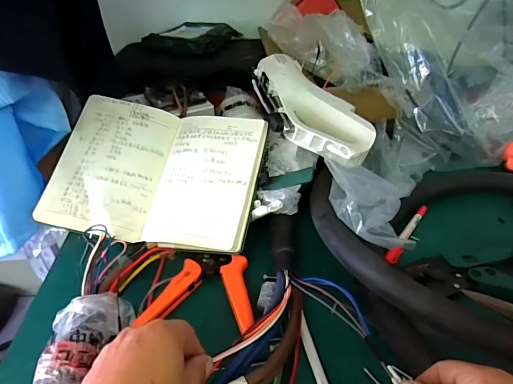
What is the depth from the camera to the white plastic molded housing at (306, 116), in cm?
57.1
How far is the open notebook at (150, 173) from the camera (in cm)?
53.5
